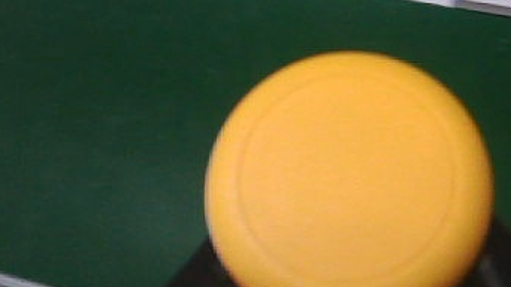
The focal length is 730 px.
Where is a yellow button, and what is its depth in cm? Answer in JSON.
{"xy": [348, 189], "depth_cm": 8.5}
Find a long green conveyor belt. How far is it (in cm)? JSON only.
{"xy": [57, 81], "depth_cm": 31.3}
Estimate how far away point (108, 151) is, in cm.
29.4
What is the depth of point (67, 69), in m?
0.316
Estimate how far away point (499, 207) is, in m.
0.268
